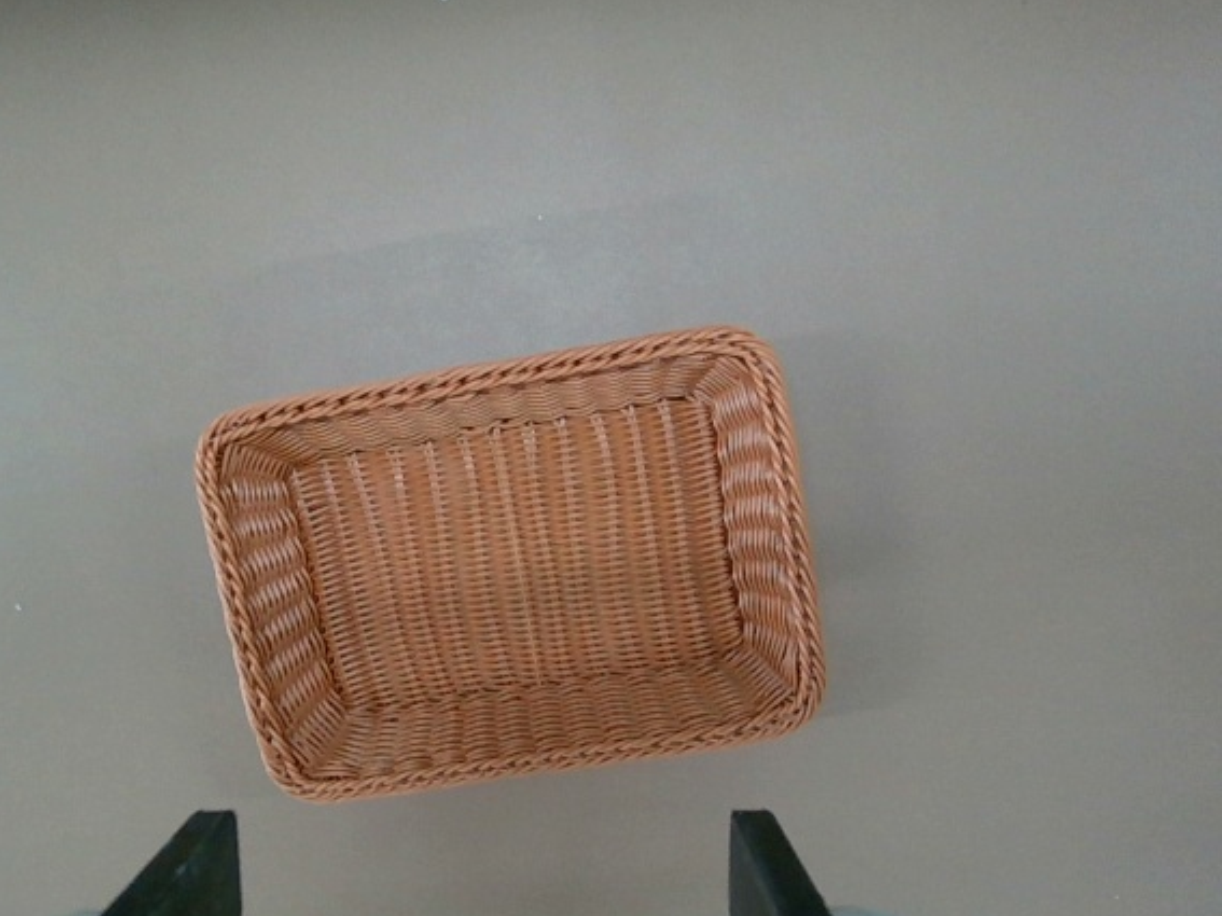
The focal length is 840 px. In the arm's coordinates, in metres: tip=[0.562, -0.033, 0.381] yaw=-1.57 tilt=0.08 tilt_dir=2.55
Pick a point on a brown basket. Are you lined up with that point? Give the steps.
Brown basket: at (535, 563)
Going straight down, the gripper lands at: (549, 519)
Gap right in the picture: about -0.009 m
Gap up in the picture: about -0.029 m
Picture right, in the arm's axes = (cos(yaw), sin(yaw)) = (cos(-1.57), sin(-1.57)) = (0.001, -1.000)
Picture up, in the arm's axes = (-sin(yaw), cos(yaw)) = (1.000, 0.001)
Move = gap right * picture right + gap up * picture up = -0.009 * (0.001, -1.000) + (-0.029) * (1.000, 0.001) = (-0.029, 0.009) m
Goal = tip + move = (0.562, -0.033) + (-0.029, 0.009) = (0.533, -0.024) m
Length of the move = sqrt((-0.029)^2 + 0.009^2) = 0.030 m
Lined up (within 0.02 m)? 0.030 >= 0.02, so no
